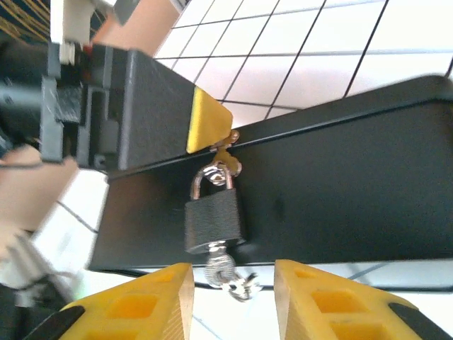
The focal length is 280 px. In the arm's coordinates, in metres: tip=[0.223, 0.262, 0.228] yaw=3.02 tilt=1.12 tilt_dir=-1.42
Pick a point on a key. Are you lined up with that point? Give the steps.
Key: at (221, 266)
Going straight down, the gripper lands at: (280, 296)
Error right in the picture ≈ -0.025 m
Error up in the picture ≈ 0.014 m
Picture right, in the arm's axes = (cos(yaw), sin(yaw)) = (cos(3.02), sin(3.02)) = (-0.993, 0.121)
Picture up, in the arm's axes = (-sin(yaw), cos(yaw)) = (-0.121, -0.993)
Move = error right × picture right + error up × picture up = -0.025 × (-0.993, 0.121) + 0.014 × (-0.121, -0.993) = (0.023, -0.017) m
Goal = tip + move = (0.223, 0.262) + (0.023, -0.017) = (0.246, 0.245) m
Length of the move = √(0.023² + (-0.017)²) = 0.029 m
Lined up (within 0.02 m)? 0.029 ≥ 0.02, so no
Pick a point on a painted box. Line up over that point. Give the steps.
Painted box: at (340, 163)
Going straight down, the gripper lands at: (280, 296)
Error right in the picture ≈ 0.040 m
Error up in the picture ≈ 0.055 m
Picture right, in the arm's axes = (cos(yaw), sin(yaw)) = (cos(3.02), sin(3.02)) = (-0.993, 0.121)
Picture up, in the arm's axes = (-sin(yaw), cos(yaw)) = (-0.121, -0.993)
Move = error right × picture right + error up × picture up = 0.040 × (-0.993, 0.121) + 0.055 × (-0.121, -0.993) = (-0.046, -0.050) m
Goal = tip + move = (0.223, 0.262) + (-0.046, -0.050) = (0.177, 0.212) m
Length of the move = √((-0.046)² + (-0.050)²) = 0.068 m
Lined up before moving (within 0.02 m)? 0.068 ≥ 0.02, so no
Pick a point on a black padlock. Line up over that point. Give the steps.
Black padlock: at (214, 220)
Going straight down, the gripper lands at: (280, 296)
Error right in the picture ≈ -0.027 m
Error up in the picture ≈ 0.038 m
Picture right, in the arm's axes = (cos(yaw), sin(yaw)) = (cos(3.02), sin(3.02)) = (-0.993, 0.121)
Picture up, in the arm's axes = (-sin(yaw), cos(yaw)) = (-0.121, -0.993)
Move = error right × picture right + error up × picture up = -0.027 × (-0.993, 0.121) + 0.038 × (-0.121, -0.993) = (0.022, -0.041) m
Goal = tip + move = (0.223, 0.262) + (0.022, -0.041) = (0.245, 0.221) m
Length of the move = √(0.022² + (-0.041)²) = 0.047 m
Lined up before moving (within 0.02 m)? 0.047 ≥ 0.02, so no
